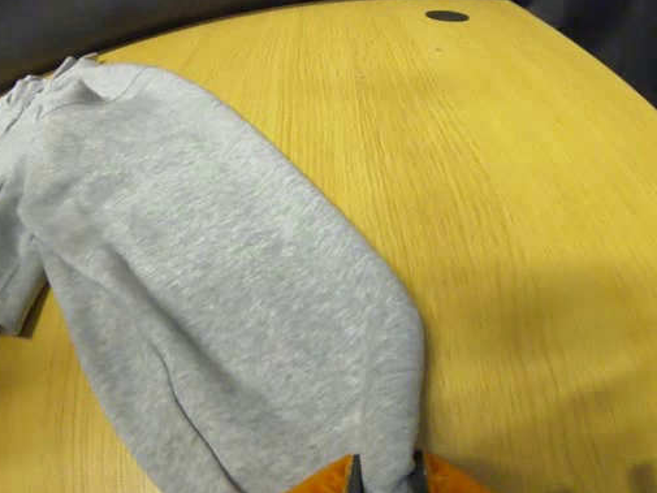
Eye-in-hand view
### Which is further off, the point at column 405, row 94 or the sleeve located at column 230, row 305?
the point at column 405, row 94

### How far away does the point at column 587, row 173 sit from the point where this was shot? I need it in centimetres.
about 23.9cm

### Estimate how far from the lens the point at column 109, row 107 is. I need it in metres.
about 0.342m

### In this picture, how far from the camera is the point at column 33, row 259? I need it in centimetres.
about 22.0cm

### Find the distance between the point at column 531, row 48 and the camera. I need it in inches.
about 15.3in

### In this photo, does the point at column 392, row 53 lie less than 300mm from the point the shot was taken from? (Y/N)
N

